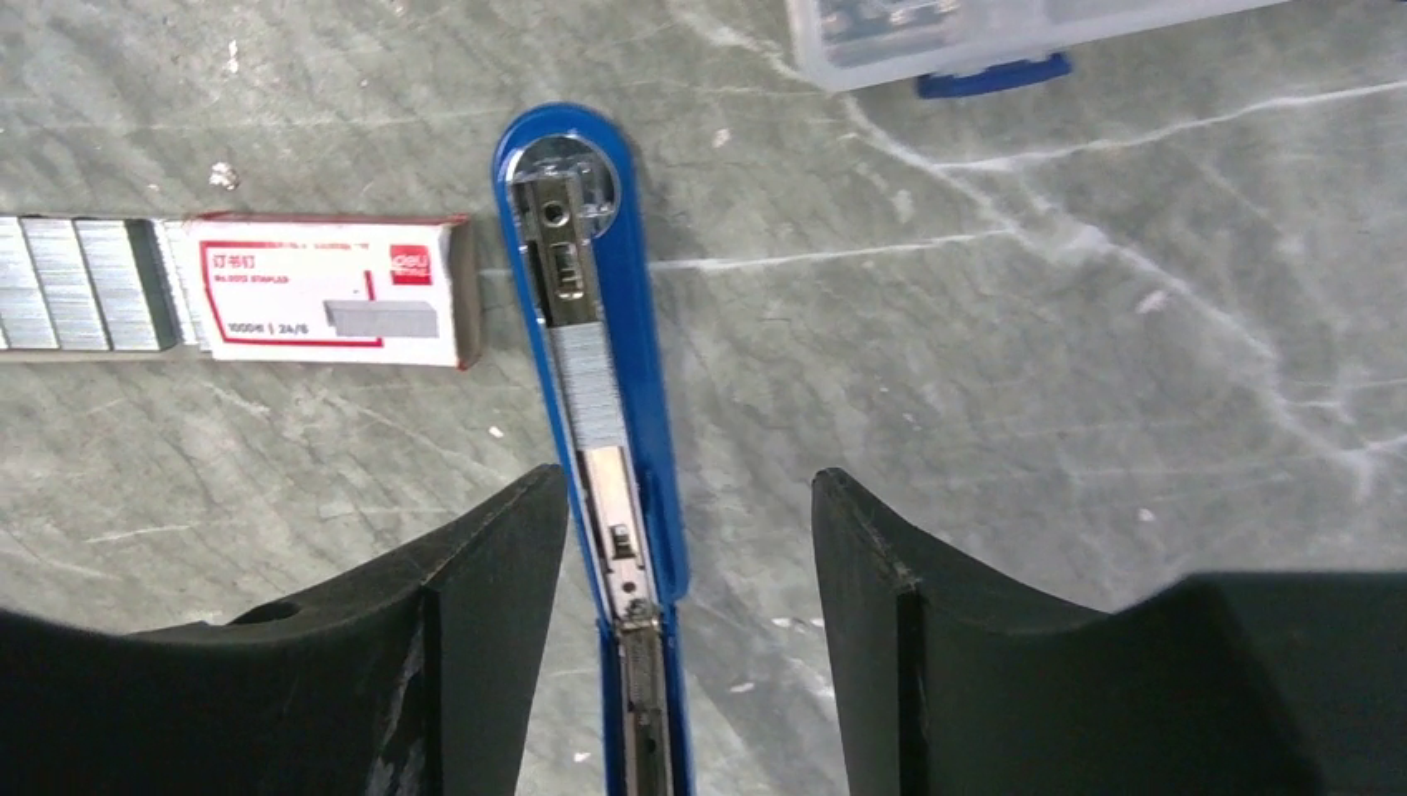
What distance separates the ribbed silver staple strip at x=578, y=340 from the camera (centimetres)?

In camera coordinates, the ribbed silver staple strip at x=578, y=340 has a depth of 18.4 centimetres.

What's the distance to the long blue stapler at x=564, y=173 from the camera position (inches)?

The long blue stapler at x=564, y=173 sits 6.9 inches from the camera.

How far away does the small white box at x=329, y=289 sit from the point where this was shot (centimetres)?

Along the camera's viewing axis, the small white box at x=329, y=289 is 18.0 centimetres out.

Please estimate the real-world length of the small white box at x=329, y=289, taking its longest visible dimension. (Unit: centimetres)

A ruler laid along the small white box at x=329, y=289 would read about 6.7 centimetres.

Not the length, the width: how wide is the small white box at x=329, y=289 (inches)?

In reality, the small white box at x=329, y=289 is 1.4 inches wide.

